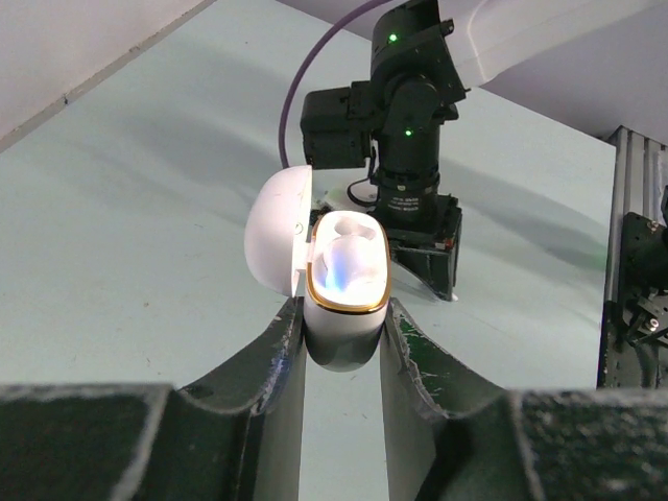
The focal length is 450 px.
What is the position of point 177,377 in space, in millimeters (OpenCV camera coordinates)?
(-139, 114, 407)

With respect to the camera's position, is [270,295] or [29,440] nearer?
[29,440]

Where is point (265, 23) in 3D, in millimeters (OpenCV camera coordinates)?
(-112, -374, 742)

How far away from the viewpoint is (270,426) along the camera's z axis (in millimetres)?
68

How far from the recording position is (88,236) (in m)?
0.474

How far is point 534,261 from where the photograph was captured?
55.0 cm

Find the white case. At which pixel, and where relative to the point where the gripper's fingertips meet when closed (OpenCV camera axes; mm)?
(348,277), offset (-1, -12, -34)

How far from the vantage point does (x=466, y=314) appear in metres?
0.492

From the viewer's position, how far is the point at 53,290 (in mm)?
436

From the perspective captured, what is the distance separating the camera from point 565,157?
67.6 cm

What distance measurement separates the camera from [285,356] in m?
0.095

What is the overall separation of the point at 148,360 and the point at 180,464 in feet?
1.338

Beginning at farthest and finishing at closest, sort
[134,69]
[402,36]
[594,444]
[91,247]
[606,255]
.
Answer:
[134,69] → [606,255] → [91,247] → [402,36] → [594,444]

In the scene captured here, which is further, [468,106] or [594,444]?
[468,106]

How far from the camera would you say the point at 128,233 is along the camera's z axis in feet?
1.585

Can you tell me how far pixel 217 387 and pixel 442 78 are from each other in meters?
0.313

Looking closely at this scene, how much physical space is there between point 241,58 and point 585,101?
0.571m

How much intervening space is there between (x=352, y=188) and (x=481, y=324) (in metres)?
0.205
